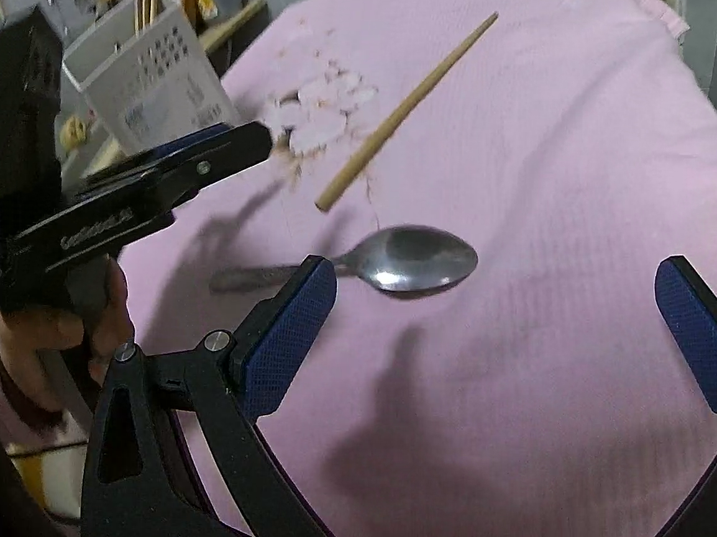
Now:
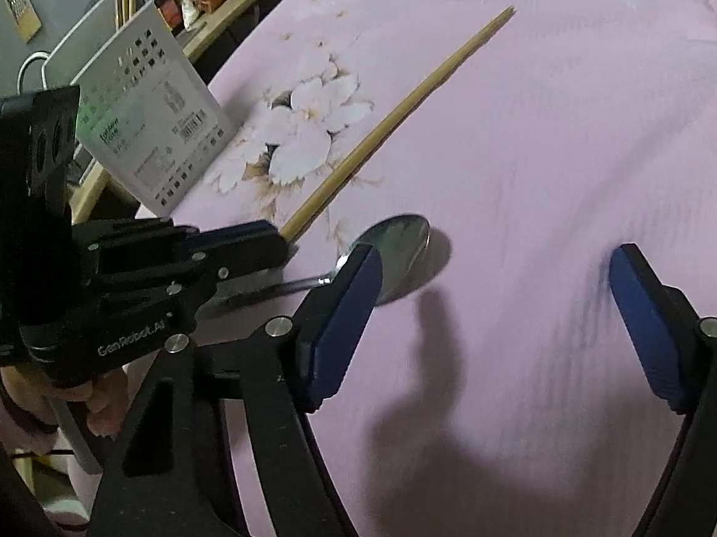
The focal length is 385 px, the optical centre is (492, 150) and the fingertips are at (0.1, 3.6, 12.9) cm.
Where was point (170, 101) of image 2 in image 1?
[191, 94]
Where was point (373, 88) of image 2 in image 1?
[374, 78]
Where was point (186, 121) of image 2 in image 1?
[203, 114]
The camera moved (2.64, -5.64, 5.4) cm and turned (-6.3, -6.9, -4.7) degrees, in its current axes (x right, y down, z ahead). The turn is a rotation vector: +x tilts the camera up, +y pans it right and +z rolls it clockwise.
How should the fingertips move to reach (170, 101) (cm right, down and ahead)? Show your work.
In image 1: (191, 94)
Lens distortion: too large to triangulate
Estimated depth ≈ 20.7 cm
Right of the camera ≈ -23.8 cm
Down from the camera ≈ -3.7 cm
From the fingertips = (right, down, depth) − fingertips = (-23.8, -3.7, 20.7) − (0.1, 3.6, 12.9) = (-23.9, -7.3, 7.8) cm
Between the fingers? no
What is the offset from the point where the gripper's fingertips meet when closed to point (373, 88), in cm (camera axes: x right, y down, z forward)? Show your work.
In image 1: (374, 78)
Lens distortion: small
Without the rotation = (374, 78) rotated by (6.3, 6.9, 4.7) degrees = (429, 28)
Disparity in y = 28 − 88 = -60 px
Pixels from centre = 28 − 150 = -122 px
Depth = (focal length × move down − pixels from centre × move ahead) ÷ disparity = (385 × (-5.64) − (-122) × 5.4) ÷ (-60) = (-2171.4 − (-658.8)) ÷ (-60) = -1512.6 ÷ (-60) = 25.2 cm
Right of the camera ≈ -8.2 cm
Down from the camera ≈ -4.3 cm
From the fingertips = (right, down, depth) − fingertips = (-8.2, -4.3, 25.2) − (0.1, 3.6, 12.9) = (-8.3, -7.9, 12.3) cm
Between the fingers? no
